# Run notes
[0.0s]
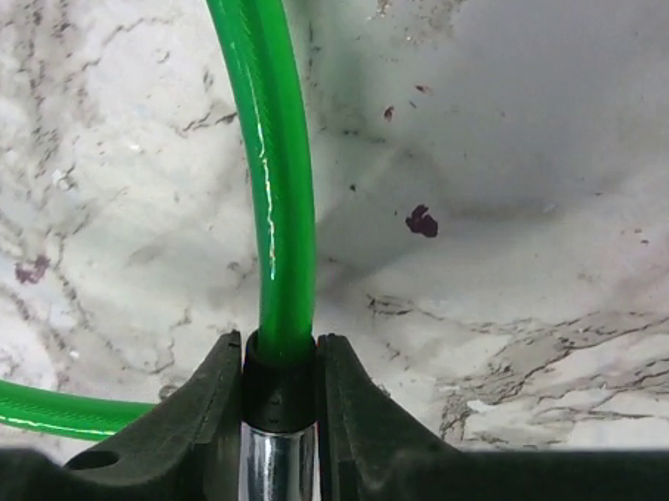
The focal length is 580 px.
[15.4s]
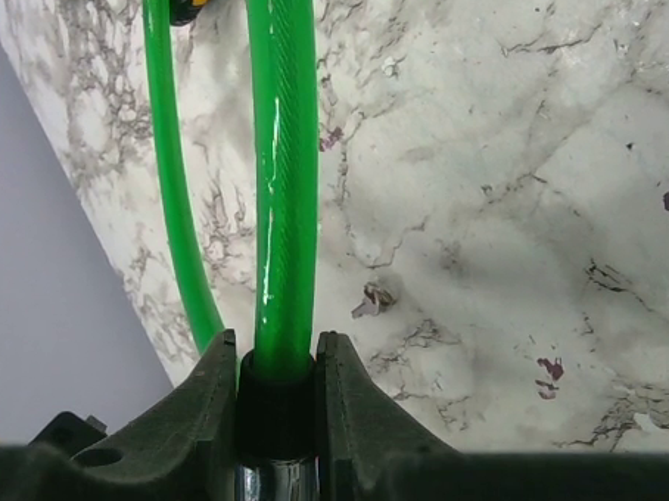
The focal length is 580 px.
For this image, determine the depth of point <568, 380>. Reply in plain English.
Around 8.0 inches.
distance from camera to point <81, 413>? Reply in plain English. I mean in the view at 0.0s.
Around 6.2 inches.
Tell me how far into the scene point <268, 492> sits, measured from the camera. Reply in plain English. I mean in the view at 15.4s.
About 5.2 inches from the camera.
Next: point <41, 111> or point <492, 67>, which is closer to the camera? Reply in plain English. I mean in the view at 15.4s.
The nearer one is point <492, 67>.
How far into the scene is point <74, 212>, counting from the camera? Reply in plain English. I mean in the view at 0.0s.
It's 6.9 inches away.
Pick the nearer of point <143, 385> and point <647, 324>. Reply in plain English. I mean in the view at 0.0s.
Should be point <647, 324>.
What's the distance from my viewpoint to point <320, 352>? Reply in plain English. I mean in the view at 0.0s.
Somewhere near 5.3 inches.
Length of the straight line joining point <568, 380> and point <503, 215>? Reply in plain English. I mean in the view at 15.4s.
Estimated: 2.5 inches.
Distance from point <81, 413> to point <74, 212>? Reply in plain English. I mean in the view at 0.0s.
It comes to 2.4 inches.
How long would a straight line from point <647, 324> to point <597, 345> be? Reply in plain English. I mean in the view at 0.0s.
~0.6 inches
